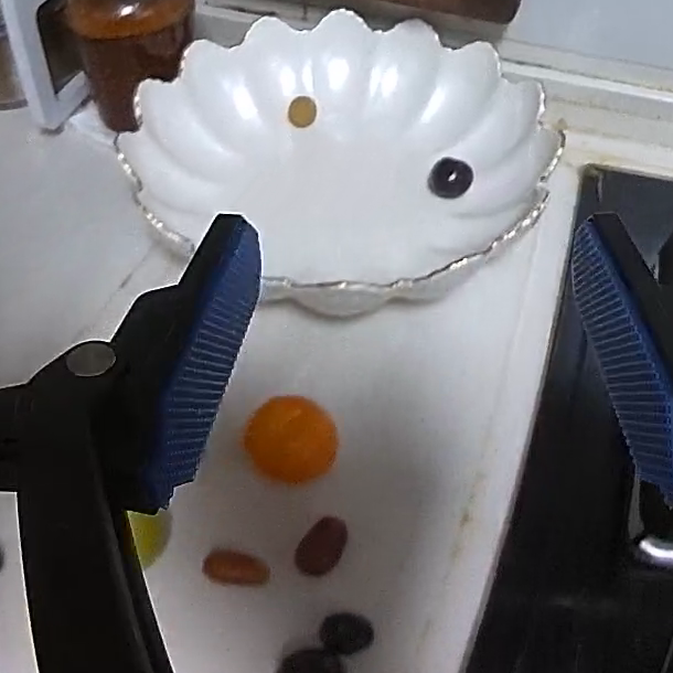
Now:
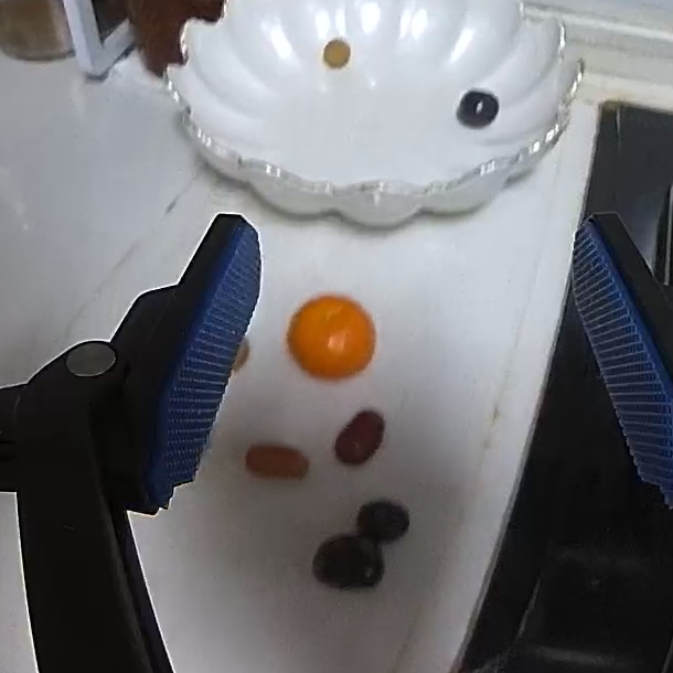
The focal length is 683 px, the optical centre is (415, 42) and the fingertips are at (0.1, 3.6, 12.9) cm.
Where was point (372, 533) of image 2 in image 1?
[334, 647]
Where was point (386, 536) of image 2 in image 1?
[349, 649]
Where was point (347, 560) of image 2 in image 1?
out of view
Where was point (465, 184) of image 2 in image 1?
[434, 278]
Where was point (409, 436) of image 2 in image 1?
[375, 540]
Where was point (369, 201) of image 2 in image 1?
[329, 295]
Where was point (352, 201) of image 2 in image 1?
[311, 294]
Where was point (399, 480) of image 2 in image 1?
[363, 590]
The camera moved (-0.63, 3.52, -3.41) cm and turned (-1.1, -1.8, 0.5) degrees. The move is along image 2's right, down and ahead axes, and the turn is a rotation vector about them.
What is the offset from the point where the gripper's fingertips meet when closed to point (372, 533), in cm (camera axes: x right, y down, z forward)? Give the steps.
Match in image 1: (334, 647)
Lens distortion: too large to triangulate
Depth ≈ 24.0 cm
Right of the camera ≈ -1.9 cm
Down from the camera ≈ 21.4 cm
Offset = (right, down, depth) − fingertips = (-1.9, 21.4, 24.0) − (0.1, 3.6, 12.9) = (-2.0, 17.8, 11.1) cm
Between the fingers? no
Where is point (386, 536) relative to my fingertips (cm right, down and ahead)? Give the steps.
Match in image 1: (349, 649)
Lens distortion: too large to triangulate
Depth ≈ 23.7 cm
Right of the camera ≈ -1.3 cm
Down from the camera ≈ 21.3 cm
Offset = (right, down, depth) − fingertips = (-1.3, 21.3, 23.7) − (0.1, 3.6, 12.9) = (-1.4, 17.7, 10.8) cm
Between the fingers? no
